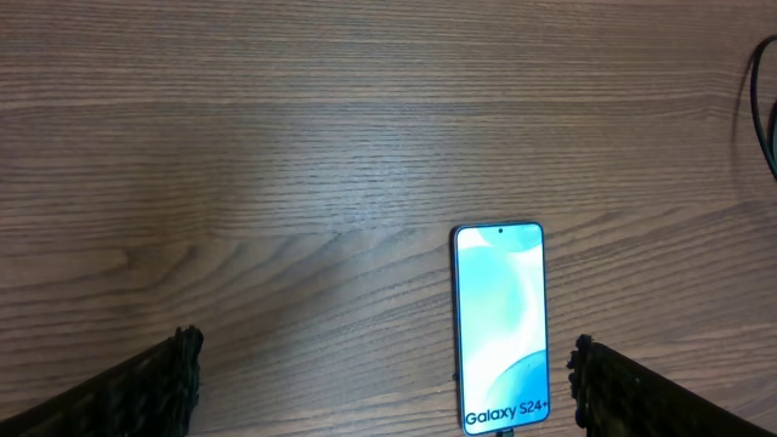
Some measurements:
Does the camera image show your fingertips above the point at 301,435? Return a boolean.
true
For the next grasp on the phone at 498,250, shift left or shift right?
right
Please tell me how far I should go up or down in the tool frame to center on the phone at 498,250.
79mm down
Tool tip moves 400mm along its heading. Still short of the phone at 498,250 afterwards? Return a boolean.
false
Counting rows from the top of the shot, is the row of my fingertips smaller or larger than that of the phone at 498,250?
larger
